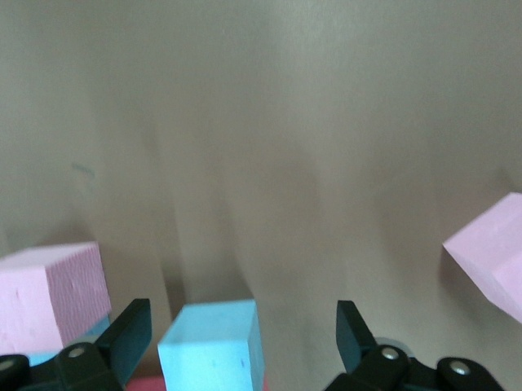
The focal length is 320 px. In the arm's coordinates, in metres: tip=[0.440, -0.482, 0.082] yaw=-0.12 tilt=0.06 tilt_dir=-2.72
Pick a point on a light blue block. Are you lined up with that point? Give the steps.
Light blue block: pixel (210, 349)
Going straight down, the gripper lands at: (256, 263)
Error right in the picture: about -0.026 m
Error up in the picture: about -0.037 m
Picture right, in the arm's axes = (cos(yaw), sin(yaw)) = (cos(-0.12), sin(-0.12)) = (0.993, -0.120)
Picture up, in the arm's axes = (-sin(yaw), cos(yaw)) = (0.120, 0.993)
Move = error right * picture right + error up * picture up = -0.026 * (0.993, -0.120) + (-0.037) * (0.120, 0.993) = (-0.030, -0.034) m
Target = tip + move = (0.440, -0.482) + (-0.030, -0.034) = (0.410, -0.516) m
Distance to move = sqrt((-0.030)^2 + (-0.034)^2) = 0.045 m
Lined up (within 0.02 m)? 0.045 >= 0.02, so no
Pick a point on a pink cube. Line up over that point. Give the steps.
Pink cube: pixel (53, 288)
Going straight down, the gripper lands at: (256, 263)
Error right in the picture: about -0.134 m
Error up in the picture: about -0.002 m
Picture right, in the arm's axes = (cos(yaw), sin(yaw)) = (cos(-0.12), sin(-0.12)) = (0.993, -0.120)
Picture up, in the arm's axes = (-sin(yaw), cos(yaw)) = (0.120, 0.993)
Move = error right * picture right + error up * picture up = -0.134 * (0.993, -0.120) + (-0.002) * (0.120, 0.993) = (-0.133, 0.014) m
Target = tip + move = (0.440, -0.482) + (-0.133, 0.014) = (0.307, -0.468) m
Distance to move = sqrt((-0.133)^2 + 0.014^2) = 0.134 m
Lined up before moving (within 0.02 m)? 0.134 >= 0.02, so no
